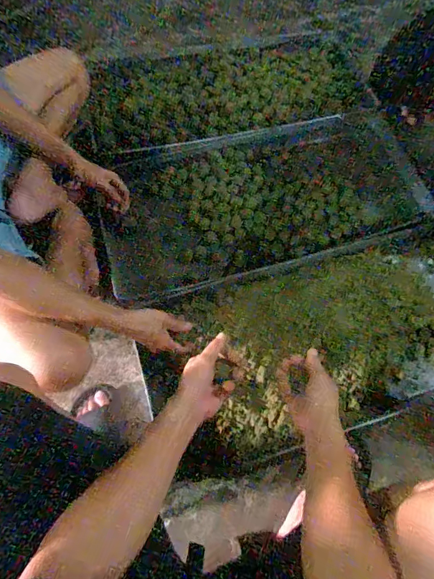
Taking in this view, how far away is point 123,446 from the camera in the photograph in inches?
17.42

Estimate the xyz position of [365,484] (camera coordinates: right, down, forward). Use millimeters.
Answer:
(278, 364, 682)

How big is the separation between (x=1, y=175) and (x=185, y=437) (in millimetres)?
626

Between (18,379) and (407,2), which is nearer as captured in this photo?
(18,379)

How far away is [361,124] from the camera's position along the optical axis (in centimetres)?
100.7

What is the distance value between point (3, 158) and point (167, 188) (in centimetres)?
35.5

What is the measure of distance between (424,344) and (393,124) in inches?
23.13

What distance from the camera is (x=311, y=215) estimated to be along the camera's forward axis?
0.924m

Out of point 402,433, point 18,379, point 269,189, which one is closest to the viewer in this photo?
point 18,379

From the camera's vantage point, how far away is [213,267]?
0.871 m

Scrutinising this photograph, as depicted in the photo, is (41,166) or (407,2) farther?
(407,2)

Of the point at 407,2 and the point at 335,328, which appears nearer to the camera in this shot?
the point at 335,328

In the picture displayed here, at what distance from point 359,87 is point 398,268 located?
0.541 meters

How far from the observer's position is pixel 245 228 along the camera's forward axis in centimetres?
91.3

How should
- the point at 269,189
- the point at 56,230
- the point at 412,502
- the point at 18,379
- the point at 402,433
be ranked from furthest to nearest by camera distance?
the point at 269,189 → the point at 56,230 → the point at 402,433 → the point at 18,379 → the point at 412,502

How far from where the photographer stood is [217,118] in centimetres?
102.8

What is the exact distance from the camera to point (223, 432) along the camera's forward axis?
71.9 cm

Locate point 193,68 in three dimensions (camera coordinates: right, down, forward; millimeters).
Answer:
(-65, -633, 1067)

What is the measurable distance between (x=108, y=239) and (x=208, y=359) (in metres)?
0.453

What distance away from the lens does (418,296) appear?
85.7 cm

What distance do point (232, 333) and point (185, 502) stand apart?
0.339 metres

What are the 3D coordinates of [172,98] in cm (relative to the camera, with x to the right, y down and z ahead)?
(-12.1, -52.4, 102.2)

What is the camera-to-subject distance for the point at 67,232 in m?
0.815
